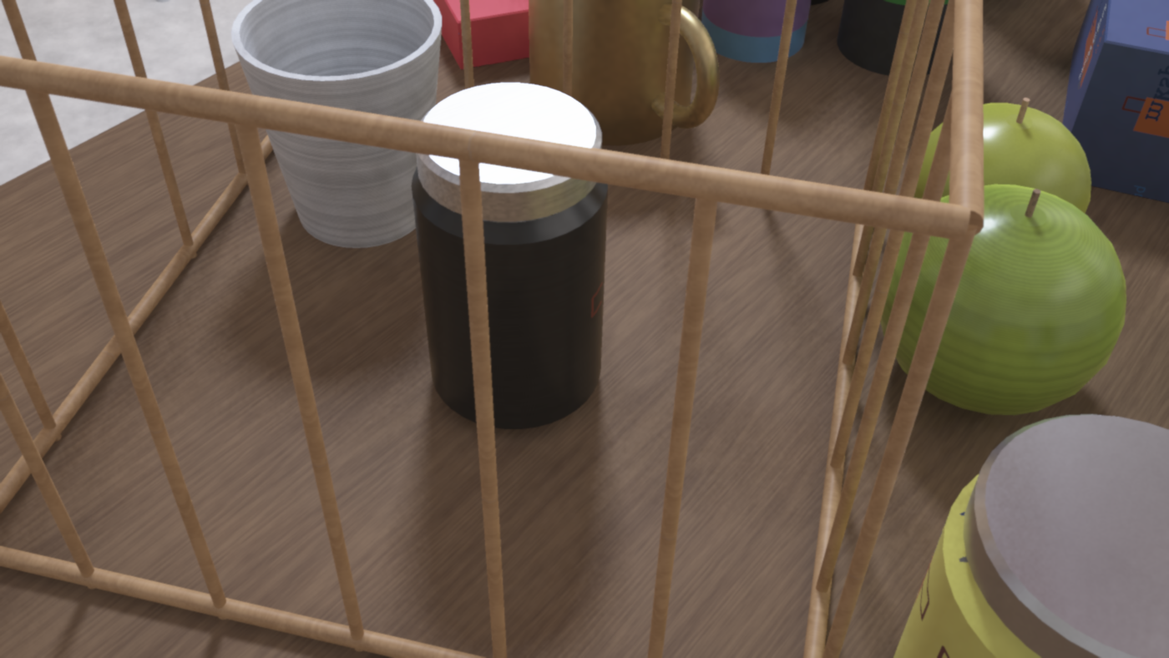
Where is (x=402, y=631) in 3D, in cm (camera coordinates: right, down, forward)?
(-5.7, 9.5, 36.6)

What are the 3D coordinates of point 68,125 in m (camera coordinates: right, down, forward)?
(-0.718, -0.283, 1.625)

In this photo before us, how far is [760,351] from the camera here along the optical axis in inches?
18.01

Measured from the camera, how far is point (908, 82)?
0.416m

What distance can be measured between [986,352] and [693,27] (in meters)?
0.195

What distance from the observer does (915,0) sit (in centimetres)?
44.9

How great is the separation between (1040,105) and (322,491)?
43.7 centimetres

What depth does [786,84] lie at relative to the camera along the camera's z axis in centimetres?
59.6

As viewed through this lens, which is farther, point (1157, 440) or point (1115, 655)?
point (1157, 440)

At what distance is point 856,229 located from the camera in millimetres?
504

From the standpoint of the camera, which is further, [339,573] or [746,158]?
[746,158]

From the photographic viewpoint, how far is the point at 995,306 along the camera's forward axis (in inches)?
15.13

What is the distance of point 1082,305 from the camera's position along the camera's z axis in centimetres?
38.4

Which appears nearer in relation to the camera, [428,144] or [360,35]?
[428,144]

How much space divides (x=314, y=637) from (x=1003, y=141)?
31.1 centimetres

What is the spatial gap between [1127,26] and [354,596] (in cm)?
39.8

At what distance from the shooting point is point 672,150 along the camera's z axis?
0.553 metres
